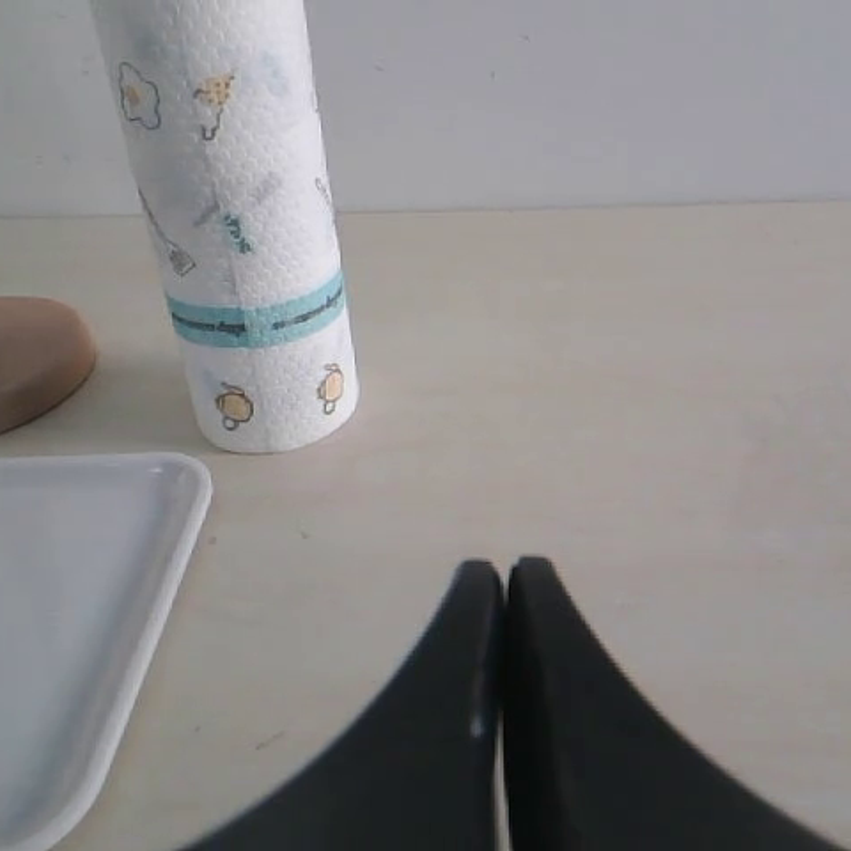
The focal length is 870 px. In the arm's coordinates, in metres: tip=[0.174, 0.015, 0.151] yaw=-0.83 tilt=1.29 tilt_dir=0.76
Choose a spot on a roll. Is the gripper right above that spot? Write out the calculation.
Roll: pixel (240, 213)
Going straight down, the gripper lands: below the image
Error right in the image ≈ -0.111 m
Error up in the image ≈ 0.258 m
Image right, in the arm's axes = (cos(yaw), sin(yaw)) = (cos(-0.83), sin(-0.83)) = (0.675, -0.738)
Image up, in the arm's axes = (-sin(yaw), cos(yaw)) = (0.738, 0.675)
Move = error right × image right + error up × image up = -0.111 × (0.675, -0.738) + 0.258 × (0.738, 0.675) = (0.115, 0.256) m
Goal = tip + move = (0.174, 0.015) + (0.115, 0.256) = (0.289, 0.271) m
Distance to move = √(0.115² + 0.256²) = 0.281 m
Lined up (within 0.02 m)? 0.281 ≥ 0.02, so no
